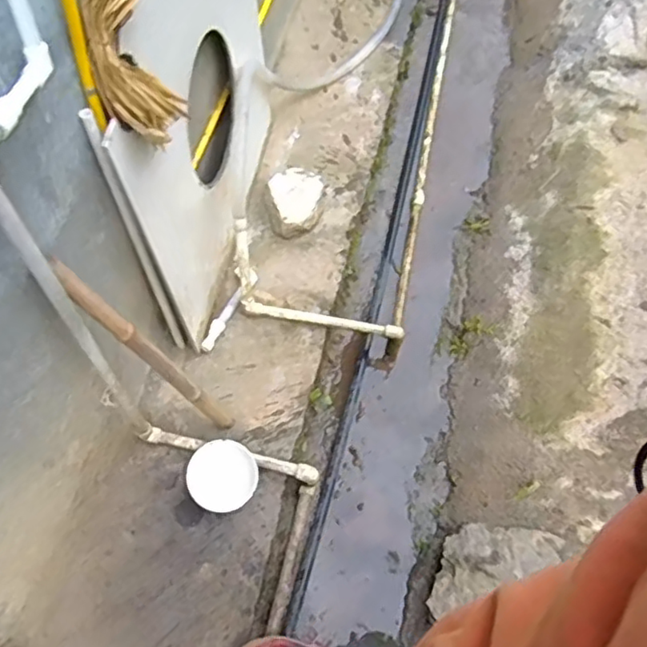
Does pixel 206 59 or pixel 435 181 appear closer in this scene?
pixel 206 59

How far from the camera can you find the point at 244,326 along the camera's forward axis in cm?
163.9

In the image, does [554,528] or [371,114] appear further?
[371,114]

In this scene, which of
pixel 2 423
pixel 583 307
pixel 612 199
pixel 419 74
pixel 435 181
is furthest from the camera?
pixel 419 74

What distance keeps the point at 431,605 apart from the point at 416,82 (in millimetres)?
1779

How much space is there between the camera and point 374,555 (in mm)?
1447

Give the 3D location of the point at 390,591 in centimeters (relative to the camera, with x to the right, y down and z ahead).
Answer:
(15.2, 61.4, 141.4)

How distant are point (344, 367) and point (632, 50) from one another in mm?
1459

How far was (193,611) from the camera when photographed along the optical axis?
51.90 inches

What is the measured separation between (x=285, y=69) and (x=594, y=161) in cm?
104.2

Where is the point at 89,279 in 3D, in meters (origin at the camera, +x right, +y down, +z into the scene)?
(-0.444, -0.082, 1.148)

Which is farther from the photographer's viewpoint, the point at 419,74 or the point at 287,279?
the point at 419,74

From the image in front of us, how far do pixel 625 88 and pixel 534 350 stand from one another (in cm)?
104.8

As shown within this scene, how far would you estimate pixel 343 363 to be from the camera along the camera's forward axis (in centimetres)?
169.7

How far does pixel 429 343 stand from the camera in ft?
5.755

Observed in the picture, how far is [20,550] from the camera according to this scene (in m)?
1.049

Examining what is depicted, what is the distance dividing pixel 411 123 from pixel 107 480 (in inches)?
60.89

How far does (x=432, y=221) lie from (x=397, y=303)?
32.2 cm

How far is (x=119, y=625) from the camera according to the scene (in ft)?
4.170

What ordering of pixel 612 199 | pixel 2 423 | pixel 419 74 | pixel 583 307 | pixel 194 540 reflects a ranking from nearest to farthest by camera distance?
pixel 2 423 → pixel 194 540 → pixel 583 307 → pixel 612 199 → pixel 419 74

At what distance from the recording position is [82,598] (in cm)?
127.6

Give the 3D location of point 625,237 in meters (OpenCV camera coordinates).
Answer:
(0.822, -0.233, 1.780)

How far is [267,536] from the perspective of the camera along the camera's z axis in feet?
4.558
